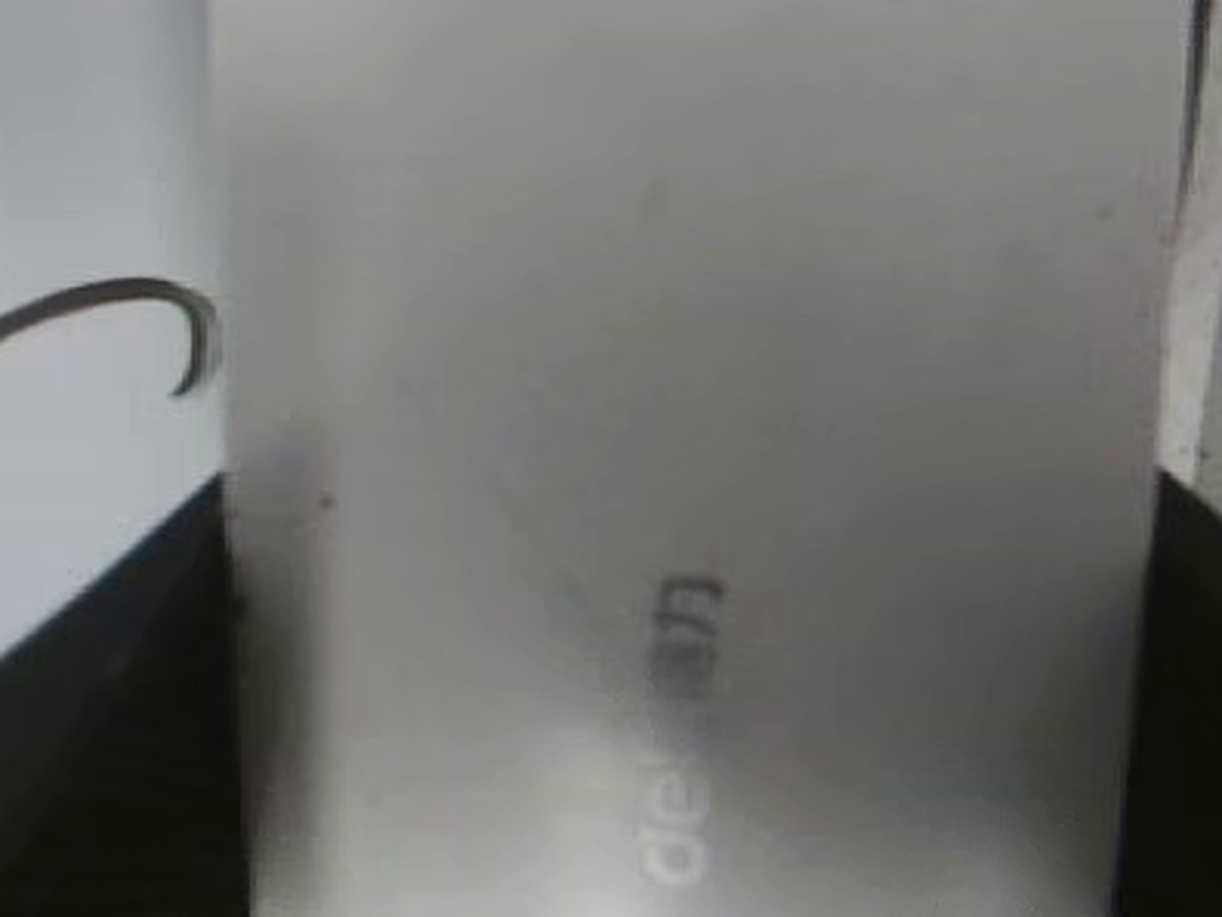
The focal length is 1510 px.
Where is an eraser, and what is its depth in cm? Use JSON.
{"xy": [686, 322], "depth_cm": 9.6}
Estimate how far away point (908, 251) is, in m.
0.095
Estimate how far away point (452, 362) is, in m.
0.097
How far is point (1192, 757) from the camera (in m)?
0.090
